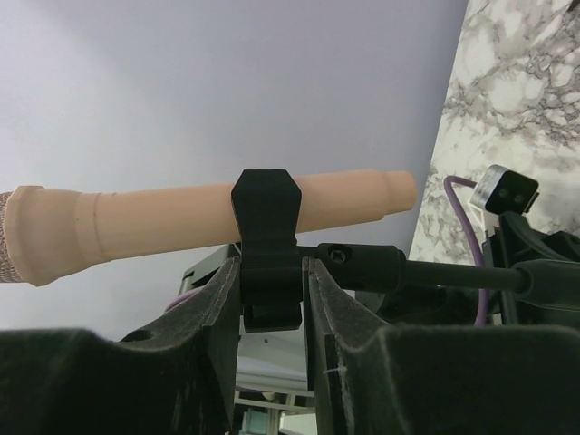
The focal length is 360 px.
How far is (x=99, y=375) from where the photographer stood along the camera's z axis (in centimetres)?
4.2

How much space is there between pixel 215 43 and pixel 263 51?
0.09 m

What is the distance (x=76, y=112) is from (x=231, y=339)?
0.78 m

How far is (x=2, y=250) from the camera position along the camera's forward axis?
0.15 m

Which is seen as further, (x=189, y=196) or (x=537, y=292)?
(x=537, y=292)

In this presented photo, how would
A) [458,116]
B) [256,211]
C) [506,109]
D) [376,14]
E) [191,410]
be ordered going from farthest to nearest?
1. [376,14]
2. [458,116]
3. [506,109]
4. [256,211]
5. [191,410]

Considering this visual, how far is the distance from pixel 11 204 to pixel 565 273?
11.68 inches

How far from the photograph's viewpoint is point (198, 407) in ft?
0.23

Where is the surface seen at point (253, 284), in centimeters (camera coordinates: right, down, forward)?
(-1.6, 2.5, 14.0)

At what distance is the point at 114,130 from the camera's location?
720 millimetres

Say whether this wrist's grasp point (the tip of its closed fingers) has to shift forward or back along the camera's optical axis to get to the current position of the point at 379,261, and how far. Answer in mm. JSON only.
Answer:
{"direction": "forward", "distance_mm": 25}

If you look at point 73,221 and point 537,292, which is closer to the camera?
point 73,221

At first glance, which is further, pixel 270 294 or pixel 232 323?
pixel 270 294

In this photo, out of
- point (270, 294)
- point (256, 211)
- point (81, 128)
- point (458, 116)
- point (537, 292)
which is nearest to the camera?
point (270, 294)

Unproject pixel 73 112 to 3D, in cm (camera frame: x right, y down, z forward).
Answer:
(-44.5, -21.8, 71.3)

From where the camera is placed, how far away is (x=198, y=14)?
0.67 m

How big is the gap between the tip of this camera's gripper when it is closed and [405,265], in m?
0.07

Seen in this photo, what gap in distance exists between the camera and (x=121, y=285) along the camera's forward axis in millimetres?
792

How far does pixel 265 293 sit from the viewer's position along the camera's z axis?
142mm

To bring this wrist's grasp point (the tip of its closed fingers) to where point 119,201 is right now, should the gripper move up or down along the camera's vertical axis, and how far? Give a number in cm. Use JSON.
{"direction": "up", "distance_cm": 2.8}

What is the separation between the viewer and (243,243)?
0.553ft

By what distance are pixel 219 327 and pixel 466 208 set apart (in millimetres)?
515

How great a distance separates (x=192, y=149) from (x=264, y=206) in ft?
1.97

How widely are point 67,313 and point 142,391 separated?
3.054 ft

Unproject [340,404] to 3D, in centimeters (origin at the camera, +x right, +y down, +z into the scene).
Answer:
(0.8, 3.2, 6.2)

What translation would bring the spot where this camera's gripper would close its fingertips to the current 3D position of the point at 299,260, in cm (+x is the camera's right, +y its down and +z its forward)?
(0.9, -0.2, 0.2)

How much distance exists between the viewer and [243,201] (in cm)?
17.6
